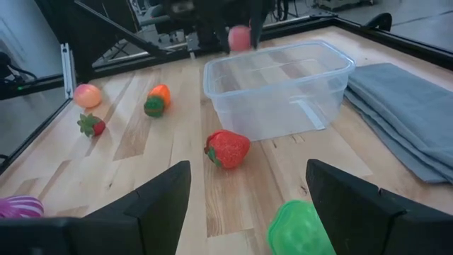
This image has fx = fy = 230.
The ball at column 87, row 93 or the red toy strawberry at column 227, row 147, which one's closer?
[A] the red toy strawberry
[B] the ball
A
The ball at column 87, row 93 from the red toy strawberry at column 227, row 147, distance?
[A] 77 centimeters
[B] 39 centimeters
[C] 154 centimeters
B
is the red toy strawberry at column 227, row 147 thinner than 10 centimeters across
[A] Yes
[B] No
A
